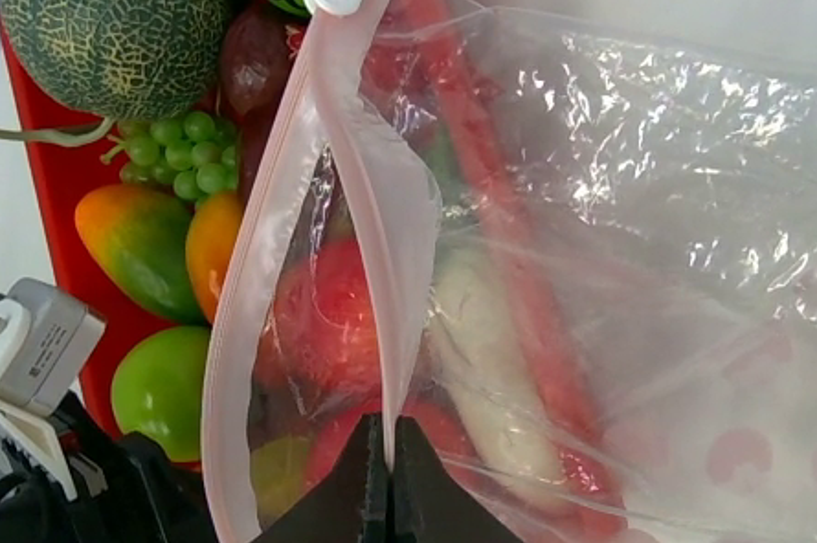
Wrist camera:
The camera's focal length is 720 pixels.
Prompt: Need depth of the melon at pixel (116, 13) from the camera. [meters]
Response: about 0.353 meters

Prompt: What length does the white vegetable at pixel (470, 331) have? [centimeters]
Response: about 11.4 centimeters

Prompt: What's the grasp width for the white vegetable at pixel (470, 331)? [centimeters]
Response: about 3.5 centimeters

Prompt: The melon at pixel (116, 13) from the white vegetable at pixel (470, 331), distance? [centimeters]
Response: about 23.6 centimeters

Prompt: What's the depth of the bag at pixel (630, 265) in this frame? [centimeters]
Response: about 32.0 centimeters

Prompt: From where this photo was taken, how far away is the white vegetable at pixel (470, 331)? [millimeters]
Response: about 317 millimeters

